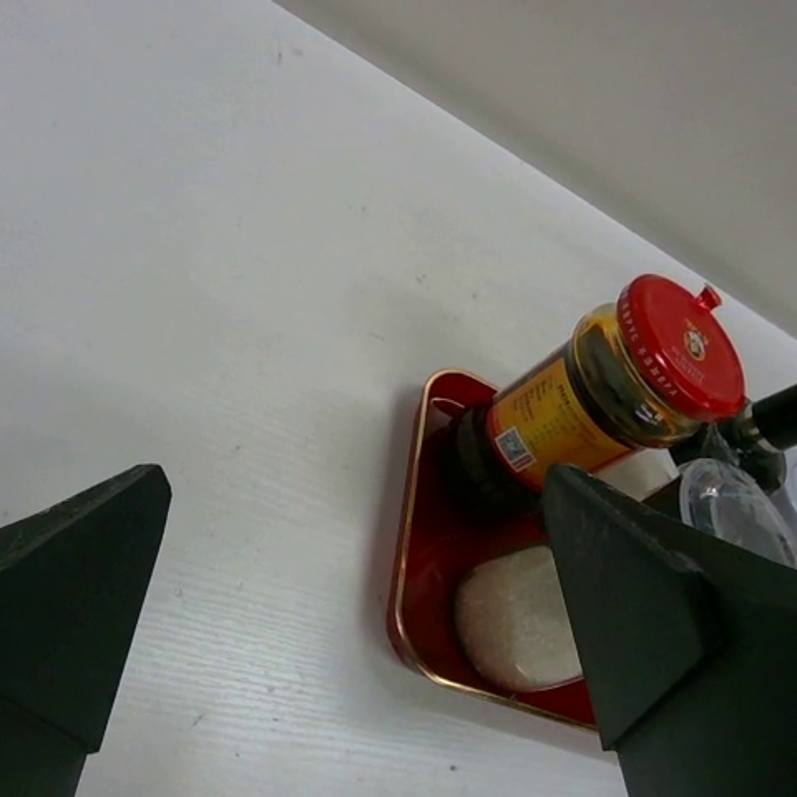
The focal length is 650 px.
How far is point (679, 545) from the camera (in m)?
0.094
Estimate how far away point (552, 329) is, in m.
0.463
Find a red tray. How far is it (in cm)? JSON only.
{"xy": [442, 547], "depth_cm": 31.7}
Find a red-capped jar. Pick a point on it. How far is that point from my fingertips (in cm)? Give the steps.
Where the fingertips would meet: pixel (352, 480), depth ≈ 14.9 cm
Red-capped jar: pixel (648, 369), depth ≈ 24.0 cm
Forward = object depth − fingertip depth = 24.0 − 14.9 = 9.1 cm
Right of the fingertips ≈ 10.7 cm
Down from the fingertips ≈ -3.1 cm
Straight-line distance = √(forward² + right² + down²) = √(9.1² + 10.7² + (-3.1)²) = 14.4 cm
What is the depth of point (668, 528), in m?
0.101
